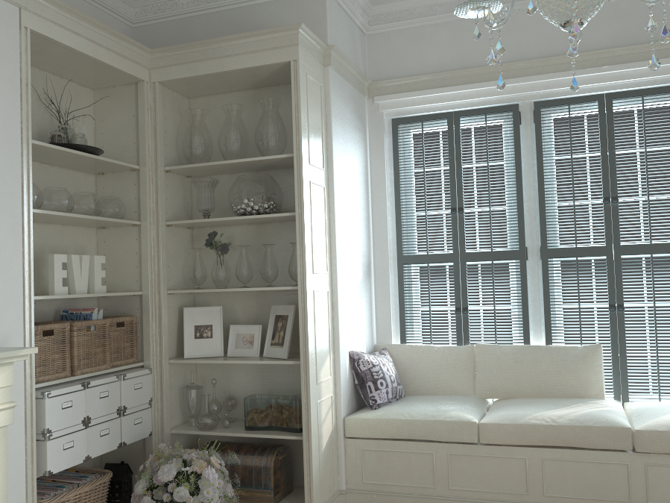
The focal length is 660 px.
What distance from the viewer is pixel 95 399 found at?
3.33m

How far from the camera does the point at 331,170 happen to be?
395 cm

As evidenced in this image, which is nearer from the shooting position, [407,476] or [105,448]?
[105,448]

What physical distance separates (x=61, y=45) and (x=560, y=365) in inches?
132

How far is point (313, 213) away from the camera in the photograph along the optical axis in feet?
12.2

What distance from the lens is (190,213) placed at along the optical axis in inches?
167

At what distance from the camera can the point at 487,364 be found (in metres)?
4.26

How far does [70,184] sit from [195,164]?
0.72 metres

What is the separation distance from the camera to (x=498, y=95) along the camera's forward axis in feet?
14.5

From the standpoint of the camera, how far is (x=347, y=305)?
13.4ft

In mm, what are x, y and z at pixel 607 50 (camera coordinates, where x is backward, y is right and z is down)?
(-4166, 1717, -1264)

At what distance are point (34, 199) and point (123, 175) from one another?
2.71ft

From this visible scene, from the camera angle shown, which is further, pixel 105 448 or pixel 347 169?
pixel 347 169

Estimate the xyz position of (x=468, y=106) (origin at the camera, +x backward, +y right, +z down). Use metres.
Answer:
(-4.50, 0.91, -0.99)

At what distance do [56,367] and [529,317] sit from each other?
287 cm

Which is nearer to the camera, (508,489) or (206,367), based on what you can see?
(508,489)

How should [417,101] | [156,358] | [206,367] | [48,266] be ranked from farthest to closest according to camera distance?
[417,101] → [206,367] → [156,358] → [48,266]

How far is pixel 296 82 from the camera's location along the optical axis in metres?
3.62

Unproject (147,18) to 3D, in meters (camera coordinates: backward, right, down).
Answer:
(-4.39, -1.24, -1.55)

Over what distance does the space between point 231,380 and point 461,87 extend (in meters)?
2.46

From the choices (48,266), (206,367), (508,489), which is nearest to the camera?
(48,266)

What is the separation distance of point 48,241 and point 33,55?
0.98 m

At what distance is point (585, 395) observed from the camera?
13.2 feet
